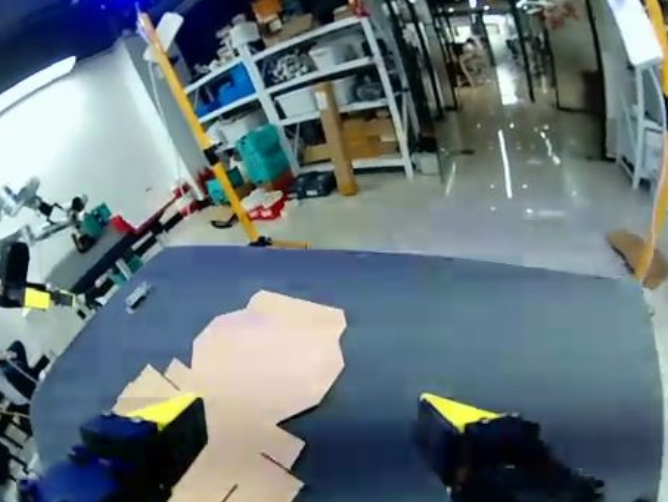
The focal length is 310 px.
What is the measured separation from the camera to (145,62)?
8.596 ft

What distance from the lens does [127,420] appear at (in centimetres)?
6.1

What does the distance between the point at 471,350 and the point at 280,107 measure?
2.92 m

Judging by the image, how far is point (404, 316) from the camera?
398 mm

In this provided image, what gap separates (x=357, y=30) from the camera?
7.046 feet

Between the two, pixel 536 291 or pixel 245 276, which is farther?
pixel 245 276

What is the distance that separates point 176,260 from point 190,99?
3.09 meters

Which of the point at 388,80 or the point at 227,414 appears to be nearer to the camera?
the point at 227,414

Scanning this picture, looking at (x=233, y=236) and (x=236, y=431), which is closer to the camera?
(x=236, y=431)

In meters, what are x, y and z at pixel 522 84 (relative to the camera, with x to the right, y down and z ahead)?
(3.295, -2.931, 4.052)

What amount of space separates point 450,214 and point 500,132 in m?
1.91

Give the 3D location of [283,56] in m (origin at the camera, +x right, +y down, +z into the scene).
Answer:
(-0.406, -1.750, 2.349)

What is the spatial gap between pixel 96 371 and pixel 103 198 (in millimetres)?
2968

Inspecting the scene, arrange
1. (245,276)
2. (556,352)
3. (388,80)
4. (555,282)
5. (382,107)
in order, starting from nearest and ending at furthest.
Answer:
(556,352) → (555,282) → (245,276) → (388,80) → (382,107)

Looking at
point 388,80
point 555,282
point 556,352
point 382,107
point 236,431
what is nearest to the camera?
point 556,352

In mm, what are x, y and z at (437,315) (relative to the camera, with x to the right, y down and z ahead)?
(136, 81, 382)

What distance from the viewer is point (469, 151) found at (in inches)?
107.57

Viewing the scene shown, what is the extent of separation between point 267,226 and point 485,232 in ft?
5.67

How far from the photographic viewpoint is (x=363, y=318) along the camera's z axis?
0.42 m

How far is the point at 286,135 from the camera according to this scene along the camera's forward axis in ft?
9.58

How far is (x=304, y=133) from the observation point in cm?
297.5

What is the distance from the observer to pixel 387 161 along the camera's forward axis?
8.439ft

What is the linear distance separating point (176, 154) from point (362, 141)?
2172 millimetres
